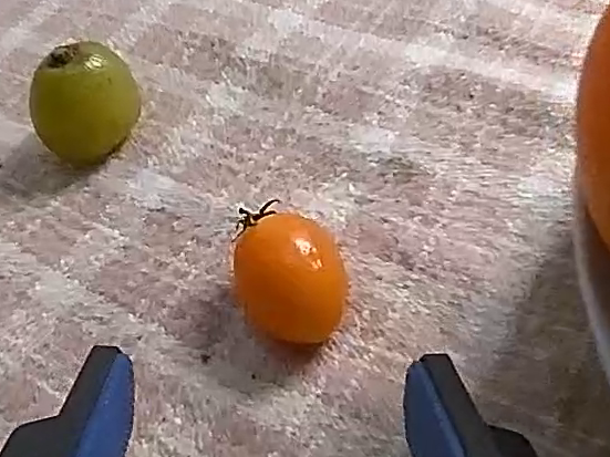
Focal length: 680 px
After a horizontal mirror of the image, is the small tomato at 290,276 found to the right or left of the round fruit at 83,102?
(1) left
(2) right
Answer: 1
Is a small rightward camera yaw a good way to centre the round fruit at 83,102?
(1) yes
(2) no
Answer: 2
